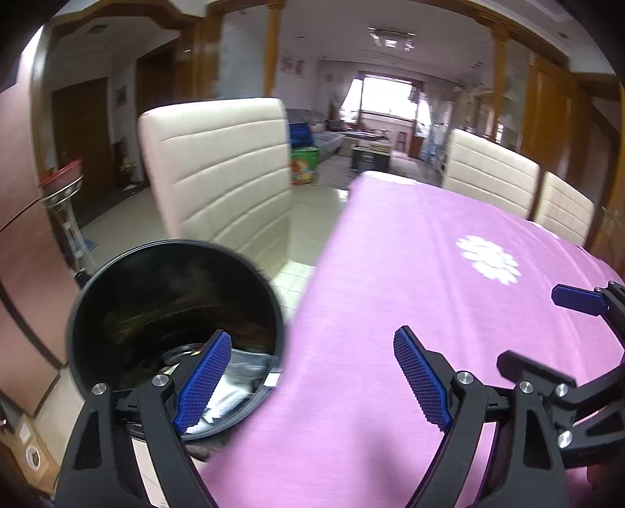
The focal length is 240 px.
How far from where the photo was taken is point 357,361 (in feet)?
0.620

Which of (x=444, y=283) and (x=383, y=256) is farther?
(x=383, y=256)

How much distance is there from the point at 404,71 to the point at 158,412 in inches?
249.19

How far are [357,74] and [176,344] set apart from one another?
6240 millimetres

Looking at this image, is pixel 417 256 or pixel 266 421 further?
pixel 417 256

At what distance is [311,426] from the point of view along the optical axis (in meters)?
0.143

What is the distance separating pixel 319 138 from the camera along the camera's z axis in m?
3.695

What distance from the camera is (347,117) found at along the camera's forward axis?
5.029 meters

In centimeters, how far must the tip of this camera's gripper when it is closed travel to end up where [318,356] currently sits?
7.3

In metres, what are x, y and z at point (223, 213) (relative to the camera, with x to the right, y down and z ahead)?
(-0.170, -0.101, 0.431)

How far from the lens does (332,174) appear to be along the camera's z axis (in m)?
3.187

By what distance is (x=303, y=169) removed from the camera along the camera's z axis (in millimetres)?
2627

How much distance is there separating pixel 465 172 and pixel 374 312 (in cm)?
75.9

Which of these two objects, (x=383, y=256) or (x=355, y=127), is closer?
(x=383, y=256)

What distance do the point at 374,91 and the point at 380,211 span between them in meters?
5.876

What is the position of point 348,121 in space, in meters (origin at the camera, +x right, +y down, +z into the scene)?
(0.877, -3.545, 5.072)

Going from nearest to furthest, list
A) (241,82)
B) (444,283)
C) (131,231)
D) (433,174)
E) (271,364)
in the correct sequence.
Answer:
(271,364)
(444,283)
(131,231)
(241,82)
(433,174)

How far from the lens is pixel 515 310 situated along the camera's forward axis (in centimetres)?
23.4

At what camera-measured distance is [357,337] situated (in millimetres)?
208

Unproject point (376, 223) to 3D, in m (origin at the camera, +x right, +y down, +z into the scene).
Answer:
(0.107, -0.071, 0.388)

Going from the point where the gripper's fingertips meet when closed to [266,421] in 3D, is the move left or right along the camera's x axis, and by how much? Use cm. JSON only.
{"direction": "left", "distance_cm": 3.3}

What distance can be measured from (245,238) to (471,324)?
1.525 feet

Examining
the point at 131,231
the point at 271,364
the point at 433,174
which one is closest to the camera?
the point at 271,364

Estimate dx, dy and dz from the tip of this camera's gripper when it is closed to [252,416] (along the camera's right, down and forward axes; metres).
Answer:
(-0.043, 0.073, 0.015)

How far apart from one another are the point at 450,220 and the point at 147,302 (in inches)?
21.46

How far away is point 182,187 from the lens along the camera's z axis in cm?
31.6

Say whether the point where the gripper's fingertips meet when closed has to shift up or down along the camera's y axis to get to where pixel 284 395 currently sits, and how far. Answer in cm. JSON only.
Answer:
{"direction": "down", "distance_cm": 6.2}
